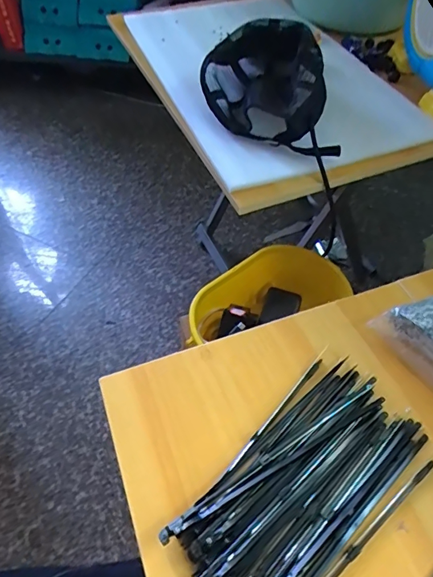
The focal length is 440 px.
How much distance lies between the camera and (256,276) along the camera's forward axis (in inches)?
26.22

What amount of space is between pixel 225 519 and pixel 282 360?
5.27 inches

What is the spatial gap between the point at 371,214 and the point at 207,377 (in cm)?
109.3

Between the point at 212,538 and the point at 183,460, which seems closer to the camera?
the point at 212,538

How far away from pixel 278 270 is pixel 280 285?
29 millimetres

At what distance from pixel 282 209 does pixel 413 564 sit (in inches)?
39.48

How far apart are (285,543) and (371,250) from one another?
96.2cm

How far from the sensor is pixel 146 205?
1260 mm

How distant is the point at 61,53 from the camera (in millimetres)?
1497

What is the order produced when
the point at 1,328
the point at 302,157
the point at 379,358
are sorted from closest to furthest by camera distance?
the point at 379,358, the point at 302,157, the point at 1,328

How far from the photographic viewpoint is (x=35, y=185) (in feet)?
4.376

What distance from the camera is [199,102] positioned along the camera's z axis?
616mm

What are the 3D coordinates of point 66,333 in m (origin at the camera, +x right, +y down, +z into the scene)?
(-0.344, 0.102, 0.999)

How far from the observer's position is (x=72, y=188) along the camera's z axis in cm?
130.0

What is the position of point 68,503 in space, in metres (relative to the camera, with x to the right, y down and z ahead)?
(-0.266, 0.387, 0.786)

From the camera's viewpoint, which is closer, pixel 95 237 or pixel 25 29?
pixel 95 237

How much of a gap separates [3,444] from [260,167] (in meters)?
0.720

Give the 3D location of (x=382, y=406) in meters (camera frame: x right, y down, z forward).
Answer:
(0.130, 0.092, 0.342)

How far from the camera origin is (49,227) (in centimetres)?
120.3

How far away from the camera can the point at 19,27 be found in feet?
4.658

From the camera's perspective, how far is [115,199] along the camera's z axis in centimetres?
127.8

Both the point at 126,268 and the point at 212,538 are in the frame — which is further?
the point at 126,268

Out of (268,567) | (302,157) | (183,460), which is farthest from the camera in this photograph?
(302,157)
